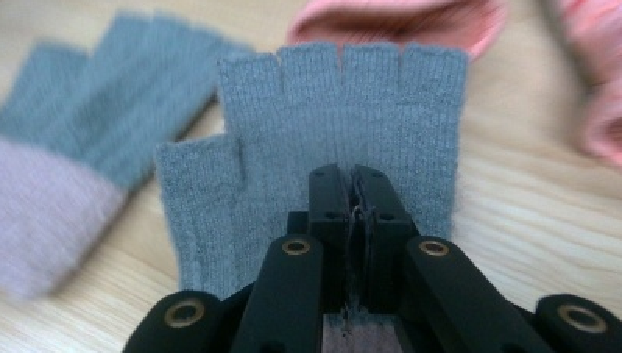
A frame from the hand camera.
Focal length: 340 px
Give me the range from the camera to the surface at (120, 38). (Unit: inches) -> 7.6
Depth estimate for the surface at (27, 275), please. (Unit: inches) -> 5.5
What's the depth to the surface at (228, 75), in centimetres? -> 11.7
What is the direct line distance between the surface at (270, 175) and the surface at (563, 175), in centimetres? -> 15.1
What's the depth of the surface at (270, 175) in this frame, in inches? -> 4.1
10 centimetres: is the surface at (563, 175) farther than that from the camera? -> Yes
